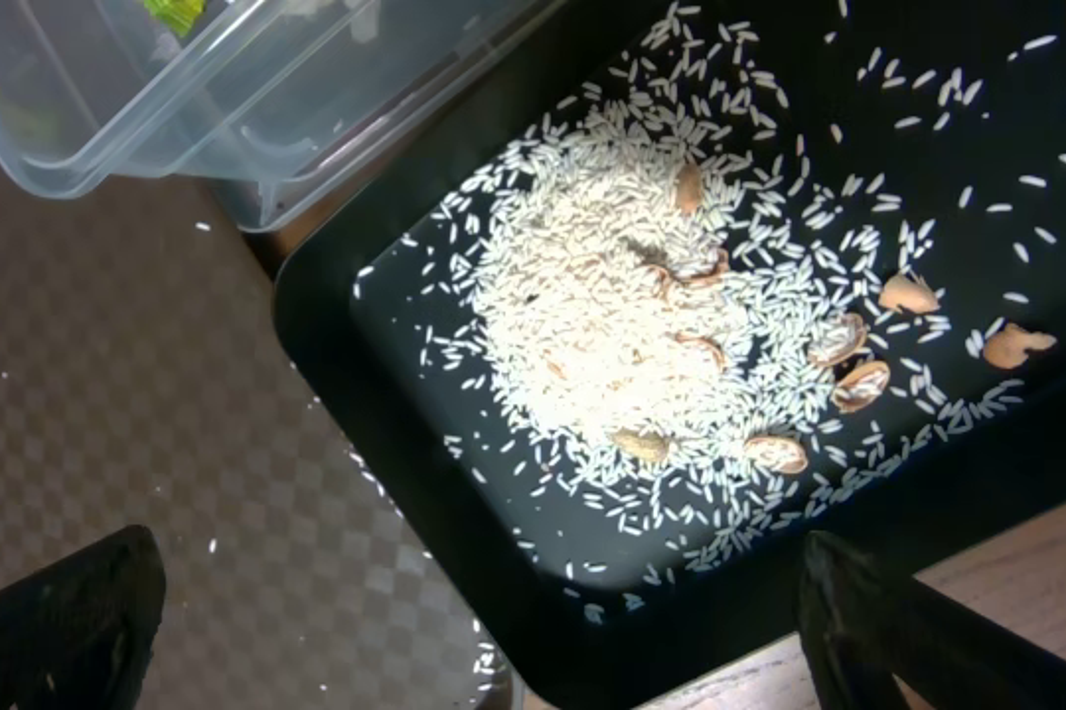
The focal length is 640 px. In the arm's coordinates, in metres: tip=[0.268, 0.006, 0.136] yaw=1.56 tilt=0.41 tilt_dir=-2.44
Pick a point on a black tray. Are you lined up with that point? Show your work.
Black tray: pixel (982, 482)
Where the gripper would land: (579, 402)
Error right in the picture ≈ 0.120 m
Error up in the picture ≈ -0.014 m
Picture right, in the arm's axes = (cos(yaw), sin(yaw)) = (cos(1.56), sin(1.56)) = (0.011, 1.000)
Picture up, in the arm's axes = (-sin(yaw), cos(yaw)) = (-1.000, 0.011)
Move = error right * picture right + error up * picture up = 0.120 * (0.011, 1.000) + (-0.014) * (-1.000, 0.011) = (0.015, 0.120) m
New position = tip + move = (0.268, 0.006) + (0.015, 0.120) = (0.283, 0.126) m
Length of the move = sqrt(0.015^2 + 0.120^2) = 0.121 m
Lined up (within 0.02 m)? 0.121 >= 0.02, so no
